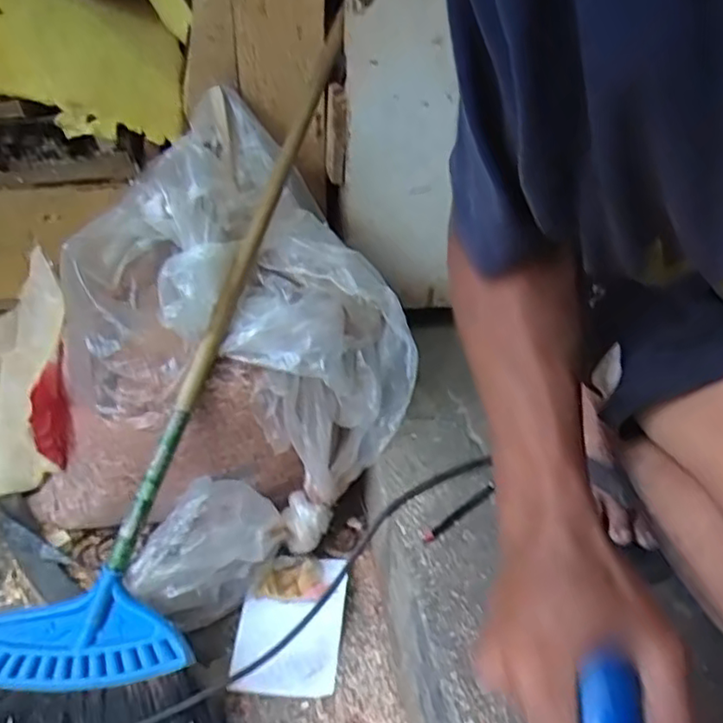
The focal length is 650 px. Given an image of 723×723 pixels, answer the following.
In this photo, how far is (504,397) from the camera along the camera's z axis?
1.181 feet

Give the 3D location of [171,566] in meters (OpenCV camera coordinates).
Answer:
(-0.179, 0.194, 0.610)

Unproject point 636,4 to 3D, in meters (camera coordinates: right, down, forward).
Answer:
(0.086, -0.111, 0.202)

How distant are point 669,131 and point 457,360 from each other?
60.1 cm

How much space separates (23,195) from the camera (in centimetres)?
72.4

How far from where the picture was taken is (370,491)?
27.91 inches

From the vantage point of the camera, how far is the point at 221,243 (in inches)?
25.74

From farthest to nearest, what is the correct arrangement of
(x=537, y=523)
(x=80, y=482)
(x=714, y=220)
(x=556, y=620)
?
(x=80, y=482), (x=537, y=523), (x=556, y=620), (x=714, y=220)

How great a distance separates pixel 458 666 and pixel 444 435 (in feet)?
0.901

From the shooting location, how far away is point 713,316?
344mm

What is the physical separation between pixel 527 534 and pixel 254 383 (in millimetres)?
385

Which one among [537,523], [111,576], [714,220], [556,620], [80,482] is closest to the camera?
[714,220]

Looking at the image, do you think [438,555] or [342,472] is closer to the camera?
[438,555]

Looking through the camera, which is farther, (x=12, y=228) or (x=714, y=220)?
(x=12, y=228)

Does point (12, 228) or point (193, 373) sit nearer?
point (193, 373)

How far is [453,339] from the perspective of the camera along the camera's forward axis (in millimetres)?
849

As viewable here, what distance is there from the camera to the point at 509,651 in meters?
0.295

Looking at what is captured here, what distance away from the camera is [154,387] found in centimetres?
65.6

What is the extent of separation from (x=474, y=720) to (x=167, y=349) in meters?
0.435

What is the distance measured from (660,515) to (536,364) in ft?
0.340

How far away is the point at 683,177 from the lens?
0.242 metres

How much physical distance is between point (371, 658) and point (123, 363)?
38.5 centimetres

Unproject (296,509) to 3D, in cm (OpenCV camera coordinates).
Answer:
(-7.2, 16.3, 70.9)
